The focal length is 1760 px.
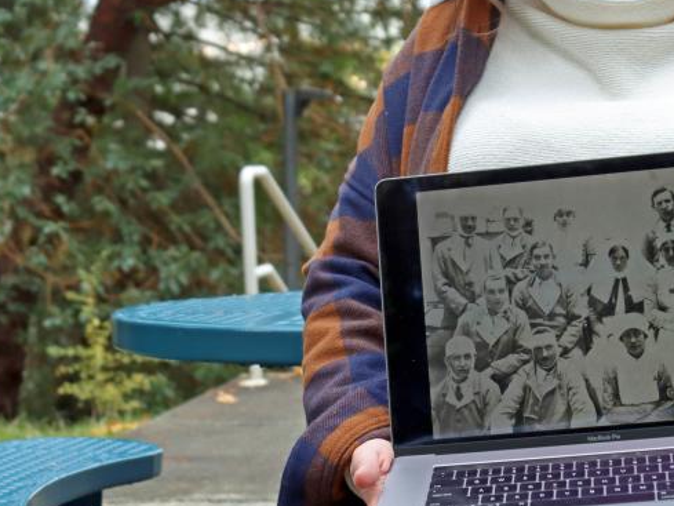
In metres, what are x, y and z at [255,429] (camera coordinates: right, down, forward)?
(-0.28, 0.62, 6.21)

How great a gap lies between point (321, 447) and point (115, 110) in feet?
26.3

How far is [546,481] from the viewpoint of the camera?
5.69 ft

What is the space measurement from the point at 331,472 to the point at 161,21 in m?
8.31

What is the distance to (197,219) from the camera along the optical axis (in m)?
9.67

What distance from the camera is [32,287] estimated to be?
9.38 metres

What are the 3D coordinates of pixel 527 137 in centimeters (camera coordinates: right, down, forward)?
(22, -13, 200)

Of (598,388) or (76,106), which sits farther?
(76,106)

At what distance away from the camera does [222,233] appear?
9623 mm

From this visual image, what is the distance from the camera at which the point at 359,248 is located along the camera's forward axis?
6.82 feet

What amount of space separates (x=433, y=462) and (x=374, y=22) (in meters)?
7.85

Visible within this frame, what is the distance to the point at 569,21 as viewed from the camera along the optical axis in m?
2.07

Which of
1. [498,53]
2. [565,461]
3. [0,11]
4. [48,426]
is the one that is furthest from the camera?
[0,11]

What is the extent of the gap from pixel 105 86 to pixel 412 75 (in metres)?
7.76

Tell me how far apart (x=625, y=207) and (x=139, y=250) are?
765cm

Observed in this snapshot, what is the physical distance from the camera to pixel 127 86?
952cm

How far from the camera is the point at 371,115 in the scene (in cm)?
221

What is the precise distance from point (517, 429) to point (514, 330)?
0.10 meters

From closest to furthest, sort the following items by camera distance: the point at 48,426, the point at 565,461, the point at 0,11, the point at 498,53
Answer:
1. the point at 565,461
2. the point at 498,53
3. the point at 48,426
4. the point at 0,11

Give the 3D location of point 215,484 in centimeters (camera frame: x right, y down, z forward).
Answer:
(-35, 66, 510)

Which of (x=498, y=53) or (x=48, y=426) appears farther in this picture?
(x=48, y=426)

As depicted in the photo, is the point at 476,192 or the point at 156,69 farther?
the point at 156,69

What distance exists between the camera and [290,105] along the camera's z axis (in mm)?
7790
